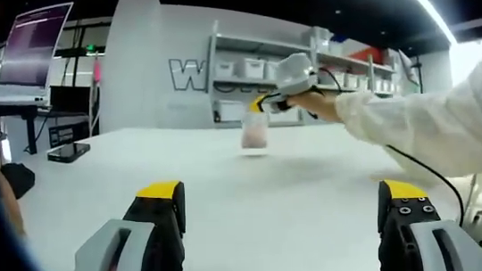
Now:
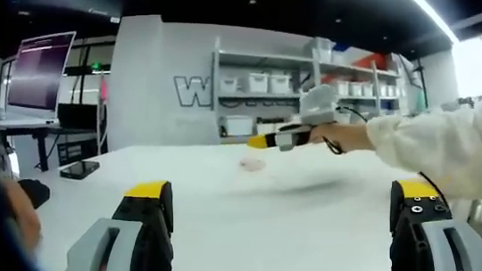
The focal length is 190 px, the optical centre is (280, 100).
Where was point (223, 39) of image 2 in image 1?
[221, 23]
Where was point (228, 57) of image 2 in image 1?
[226, 41]
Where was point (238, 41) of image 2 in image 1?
[236, 26]
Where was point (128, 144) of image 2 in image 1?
[120, 127]
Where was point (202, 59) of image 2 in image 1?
[198, 42]
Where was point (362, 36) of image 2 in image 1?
[361, 30]
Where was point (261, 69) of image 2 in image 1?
[257, 56]
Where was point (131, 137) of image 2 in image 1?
[124, 120]
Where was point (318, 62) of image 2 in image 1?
[315, 52]
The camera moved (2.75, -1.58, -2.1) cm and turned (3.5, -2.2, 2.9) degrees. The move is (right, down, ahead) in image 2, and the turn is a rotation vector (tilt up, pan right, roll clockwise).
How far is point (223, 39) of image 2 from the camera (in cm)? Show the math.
In image 1: (221, 23)
Lens distortion: too large to triangulate
Depth ≈ 296.1 cm
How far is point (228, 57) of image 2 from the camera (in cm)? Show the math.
In image 1: (226, 41)
Lens distortion: small
Without the rotation = (226, 41) rotated by (-3.5, 2.2, -2.9) degrees = (232, 57)
Shift in x = 232 - 228 = 4 px, too small to triangulate
Depth ≈ 247.4 cm
